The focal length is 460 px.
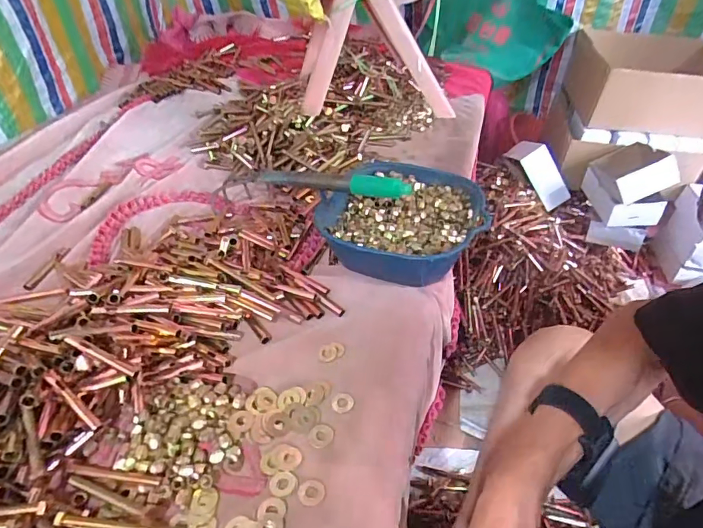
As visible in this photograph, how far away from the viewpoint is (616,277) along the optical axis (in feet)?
4.169

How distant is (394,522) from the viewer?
0.414m

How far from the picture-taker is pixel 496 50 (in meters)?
1.286

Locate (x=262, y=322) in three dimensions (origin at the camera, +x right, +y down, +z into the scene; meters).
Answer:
(-0.109, 0.073, 0.579)

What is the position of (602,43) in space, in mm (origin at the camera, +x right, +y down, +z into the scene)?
(750, -658, 1322)

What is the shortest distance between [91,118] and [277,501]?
0.991m

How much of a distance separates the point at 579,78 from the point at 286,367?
4.482 feet

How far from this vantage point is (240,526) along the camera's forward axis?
41.0 cm

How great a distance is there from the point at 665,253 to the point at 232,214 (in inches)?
47.62

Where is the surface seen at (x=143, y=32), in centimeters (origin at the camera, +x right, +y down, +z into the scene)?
(-56.2, -63.0, 129.6)

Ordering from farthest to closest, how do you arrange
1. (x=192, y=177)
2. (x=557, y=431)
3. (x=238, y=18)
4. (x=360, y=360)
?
1. (x=238, y=18)
2. (x=192, y=177)
3. (x=360, y=360)
4. (x=557, y=431)

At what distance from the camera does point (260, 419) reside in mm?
485

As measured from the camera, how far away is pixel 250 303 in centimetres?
58.5

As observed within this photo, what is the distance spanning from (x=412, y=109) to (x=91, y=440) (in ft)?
2.979

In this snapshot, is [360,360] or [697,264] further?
[697,264]

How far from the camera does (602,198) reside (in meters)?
1.133

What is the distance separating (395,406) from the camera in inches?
19.79

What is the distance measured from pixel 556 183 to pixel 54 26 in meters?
1.242

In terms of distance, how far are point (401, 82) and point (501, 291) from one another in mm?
566

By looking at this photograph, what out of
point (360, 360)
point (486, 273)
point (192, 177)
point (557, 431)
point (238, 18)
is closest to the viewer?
point (557, 431)

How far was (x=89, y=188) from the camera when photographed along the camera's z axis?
0.856 metres

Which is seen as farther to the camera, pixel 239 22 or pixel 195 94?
pixel 239 22

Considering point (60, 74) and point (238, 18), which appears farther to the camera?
point (238, 18)
